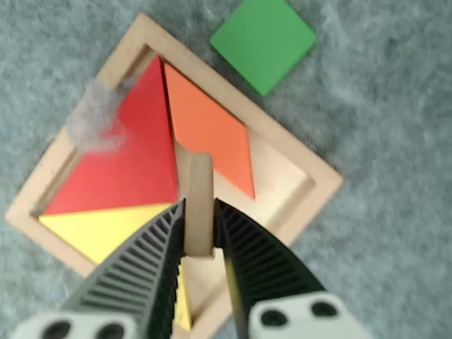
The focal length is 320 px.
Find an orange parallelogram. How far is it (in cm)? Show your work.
Pixel: (212, 130)
Edges: (192, 151), (225, 110)
Apparent span = √((225 − 192)² + (151 − 110)²) = 53 px
Physical span ≈ 2.4 cm
Depth = focal length × physical span / apparent span = 320 × 2.4 / 53 = 14.5 cm
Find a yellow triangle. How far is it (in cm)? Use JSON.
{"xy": [106, 229], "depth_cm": 15.7}
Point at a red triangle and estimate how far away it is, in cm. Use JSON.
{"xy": [135, 159], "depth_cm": 14.9}
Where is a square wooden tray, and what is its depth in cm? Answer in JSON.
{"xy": [311, 170], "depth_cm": 14.7}
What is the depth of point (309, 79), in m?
0.145
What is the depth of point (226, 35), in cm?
14.1
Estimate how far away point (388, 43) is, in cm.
13.9
